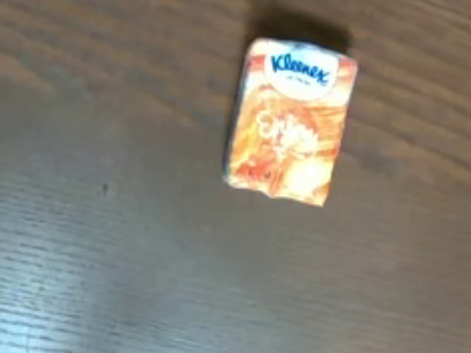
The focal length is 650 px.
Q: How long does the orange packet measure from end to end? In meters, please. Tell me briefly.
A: Based on the photo, the length of the orange packet is estimated at 0.074 meters.
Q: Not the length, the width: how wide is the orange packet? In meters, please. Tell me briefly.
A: The true width of the orange packet is 0.052 meters.
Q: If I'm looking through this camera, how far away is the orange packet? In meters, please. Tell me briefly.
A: The orange packet is at a depth of 0.310 meters.
